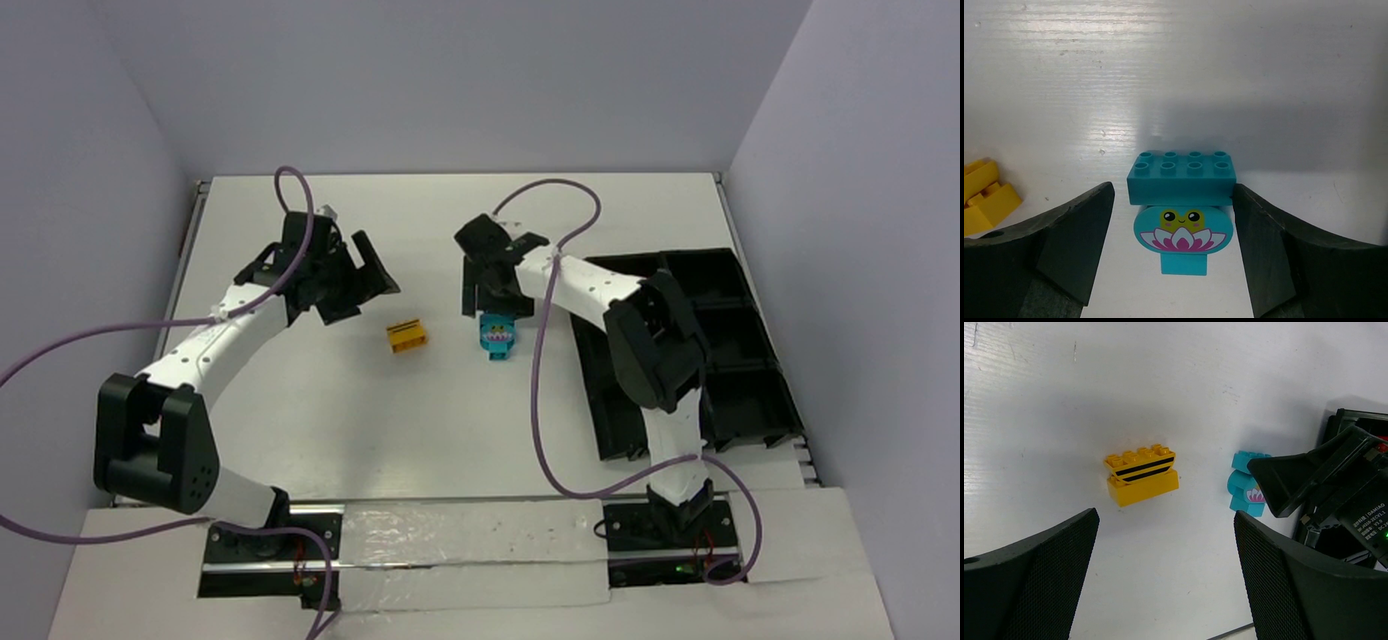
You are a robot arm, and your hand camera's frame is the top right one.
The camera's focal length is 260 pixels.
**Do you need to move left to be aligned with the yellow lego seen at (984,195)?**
Yes

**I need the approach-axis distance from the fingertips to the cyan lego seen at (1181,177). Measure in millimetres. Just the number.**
7

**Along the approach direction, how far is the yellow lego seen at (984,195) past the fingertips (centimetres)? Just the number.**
1.3

